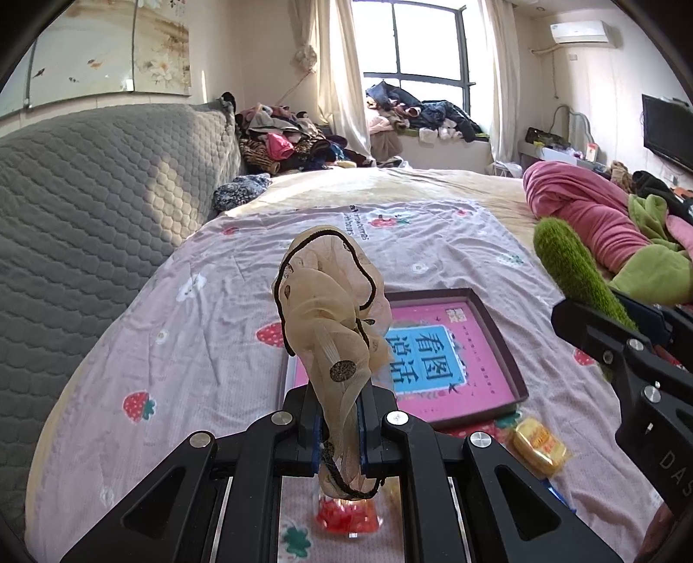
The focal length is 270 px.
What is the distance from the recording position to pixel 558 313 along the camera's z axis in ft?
0.299

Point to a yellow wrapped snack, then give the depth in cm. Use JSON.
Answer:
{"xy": [539, 446], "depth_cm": 19.8}

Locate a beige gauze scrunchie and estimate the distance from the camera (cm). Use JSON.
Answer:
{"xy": [331, 321], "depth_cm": 9.9}

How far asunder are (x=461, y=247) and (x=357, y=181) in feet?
2.577

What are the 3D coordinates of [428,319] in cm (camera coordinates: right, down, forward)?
(13.9, 3.6, 41.6)

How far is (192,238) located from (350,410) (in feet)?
2.670

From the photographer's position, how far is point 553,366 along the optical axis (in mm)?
300

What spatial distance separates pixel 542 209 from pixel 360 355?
3.156 feet

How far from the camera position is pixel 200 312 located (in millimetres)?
461

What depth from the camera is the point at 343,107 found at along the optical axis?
195.0cm

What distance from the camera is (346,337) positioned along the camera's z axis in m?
0.096

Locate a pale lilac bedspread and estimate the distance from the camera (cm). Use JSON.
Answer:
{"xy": [208, 329], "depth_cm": 42.6}

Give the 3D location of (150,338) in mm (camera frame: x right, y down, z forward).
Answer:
(-357, 76, 401)

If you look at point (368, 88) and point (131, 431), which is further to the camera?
point (368, 88)

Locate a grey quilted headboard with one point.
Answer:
(95, 208)

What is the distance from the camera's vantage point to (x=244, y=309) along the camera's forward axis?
0.464 m

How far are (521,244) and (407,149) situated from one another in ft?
7.406

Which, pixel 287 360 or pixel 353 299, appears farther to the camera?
pixel 287 360

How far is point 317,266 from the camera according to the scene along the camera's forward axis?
113 mm

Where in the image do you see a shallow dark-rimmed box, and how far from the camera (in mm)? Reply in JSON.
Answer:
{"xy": [462, 361], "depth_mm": 344}

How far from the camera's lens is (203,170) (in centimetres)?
98.1

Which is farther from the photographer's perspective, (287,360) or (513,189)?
(513,189)
